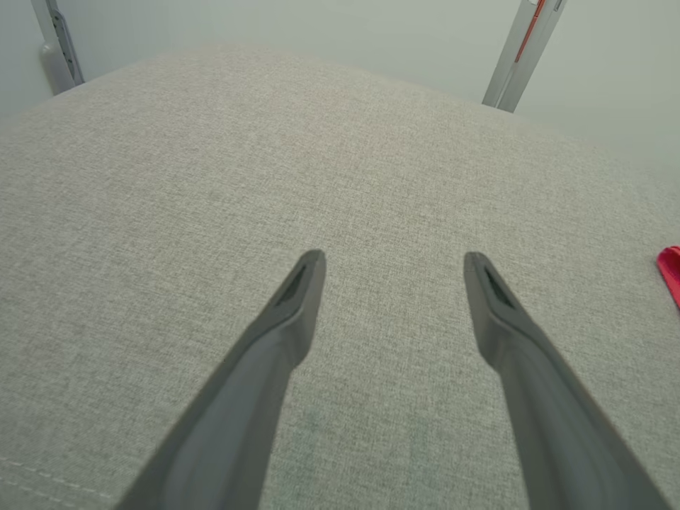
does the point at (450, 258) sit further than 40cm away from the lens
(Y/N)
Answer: N
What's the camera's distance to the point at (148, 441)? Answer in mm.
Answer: 149mm
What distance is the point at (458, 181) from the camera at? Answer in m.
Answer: 0.264m
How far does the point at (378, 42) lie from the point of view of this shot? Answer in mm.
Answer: 699mm
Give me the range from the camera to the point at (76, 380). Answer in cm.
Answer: 15.9cm
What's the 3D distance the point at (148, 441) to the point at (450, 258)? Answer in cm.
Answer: 17.5cm
